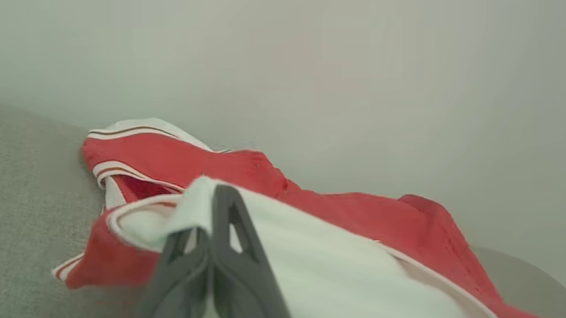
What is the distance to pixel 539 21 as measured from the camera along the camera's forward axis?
0.60m

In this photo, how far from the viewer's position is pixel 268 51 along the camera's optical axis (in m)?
0.51

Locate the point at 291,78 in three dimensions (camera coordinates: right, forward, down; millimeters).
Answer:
(9, 541, -102)

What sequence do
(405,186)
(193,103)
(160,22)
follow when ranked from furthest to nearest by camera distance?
(405,186) > (193,103) > (160,22)

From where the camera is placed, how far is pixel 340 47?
540 millimetres

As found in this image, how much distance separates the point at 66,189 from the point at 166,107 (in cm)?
25.3

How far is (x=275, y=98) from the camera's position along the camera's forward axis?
548mm

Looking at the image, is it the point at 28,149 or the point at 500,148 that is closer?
the point at 28,149

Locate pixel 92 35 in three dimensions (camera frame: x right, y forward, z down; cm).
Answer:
(-21.1, 43.9, -14.0)

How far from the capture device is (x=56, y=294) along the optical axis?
0.20 metres

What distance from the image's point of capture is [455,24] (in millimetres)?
571

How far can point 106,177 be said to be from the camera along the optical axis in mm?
290

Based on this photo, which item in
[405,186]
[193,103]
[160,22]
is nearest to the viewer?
[160,22]

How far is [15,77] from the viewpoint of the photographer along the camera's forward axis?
43.2cm

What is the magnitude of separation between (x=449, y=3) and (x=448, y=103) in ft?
0.46

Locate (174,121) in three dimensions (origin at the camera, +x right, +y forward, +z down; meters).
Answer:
(-0.139, 0.520, -0.049)

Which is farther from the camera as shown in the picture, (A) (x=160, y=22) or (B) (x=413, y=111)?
(B) (x=413, y=111)

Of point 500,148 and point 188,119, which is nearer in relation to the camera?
point 188,119

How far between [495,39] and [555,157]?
0.27 metres

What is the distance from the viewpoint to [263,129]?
567 mm

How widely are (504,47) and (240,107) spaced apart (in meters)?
0.36

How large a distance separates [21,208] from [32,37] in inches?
10.72

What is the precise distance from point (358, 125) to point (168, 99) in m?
0.27
